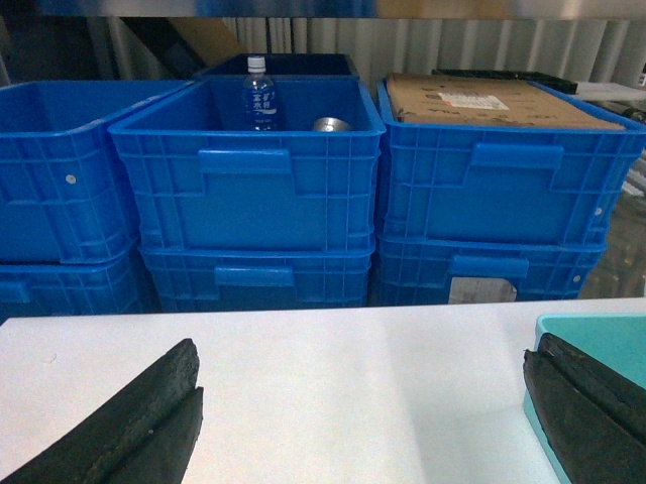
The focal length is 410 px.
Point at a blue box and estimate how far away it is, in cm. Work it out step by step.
Position in the image: (218, 186)
Edges: (124, 163), (375, 163)
Apparent size = 375 - 124 = 251 px
Physical size ~ 28.8 cm
Depth = focal length * physical size / apparent size = 410 * 28.8 / 251 = 47.0 cm
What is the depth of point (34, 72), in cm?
80.2
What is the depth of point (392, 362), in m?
0.437
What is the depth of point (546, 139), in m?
0.481
